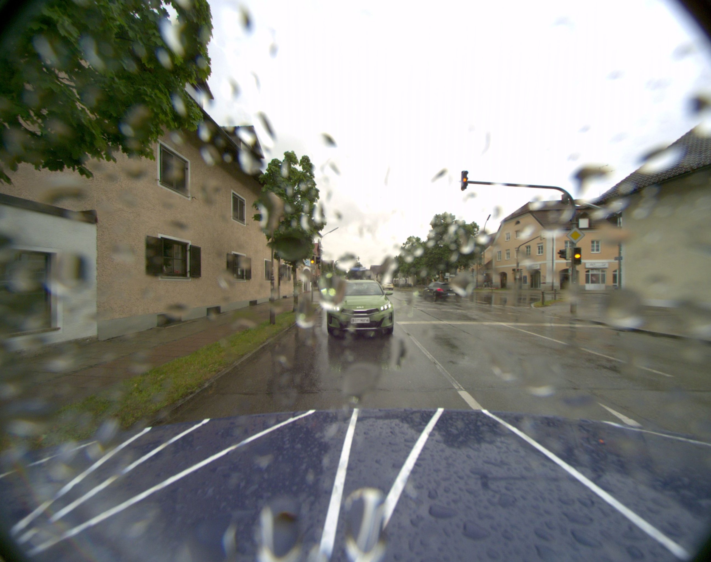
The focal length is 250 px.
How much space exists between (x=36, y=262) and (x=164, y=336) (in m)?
3.01

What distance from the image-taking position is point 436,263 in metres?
45.6

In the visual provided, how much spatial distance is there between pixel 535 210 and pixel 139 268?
4392 centimetres

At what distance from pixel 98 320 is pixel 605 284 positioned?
45.9 metres

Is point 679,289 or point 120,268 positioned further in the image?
point 679,289

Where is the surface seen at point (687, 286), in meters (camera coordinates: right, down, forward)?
(15.11, 0.13, 11.41)

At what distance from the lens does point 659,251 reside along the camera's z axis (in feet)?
41.0

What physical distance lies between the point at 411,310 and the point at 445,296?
3.83 m

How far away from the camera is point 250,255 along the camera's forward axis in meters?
13.6

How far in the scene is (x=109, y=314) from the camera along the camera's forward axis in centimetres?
619

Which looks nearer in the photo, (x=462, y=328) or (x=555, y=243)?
(x=462, y=328)

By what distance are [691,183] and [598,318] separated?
7.68 meters

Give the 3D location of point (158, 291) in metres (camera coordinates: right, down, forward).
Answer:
(-6.06, 0.23, 7.65)

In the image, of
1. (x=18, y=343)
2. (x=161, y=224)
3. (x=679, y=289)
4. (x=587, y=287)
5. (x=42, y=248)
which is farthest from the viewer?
(x=587, y=287)

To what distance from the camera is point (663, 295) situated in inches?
486

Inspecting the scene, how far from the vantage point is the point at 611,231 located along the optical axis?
3159cm

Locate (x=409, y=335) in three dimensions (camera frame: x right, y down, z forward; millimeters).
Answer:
(1544, 1526, 7333)

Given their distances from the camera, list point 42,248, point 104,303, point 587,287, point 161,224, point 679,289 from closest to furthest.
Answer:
point 42,248 → point 104,303 → point 161,224 → point 679,289 → point 587,287

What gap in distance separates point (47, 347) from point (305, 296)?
1744cm

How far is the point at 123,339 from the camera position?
257 inches

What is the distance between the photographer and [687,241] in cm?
1139

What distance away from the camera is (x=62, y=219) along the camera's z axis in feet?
17.1

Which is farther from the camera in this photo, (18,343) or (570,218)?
(570,218)
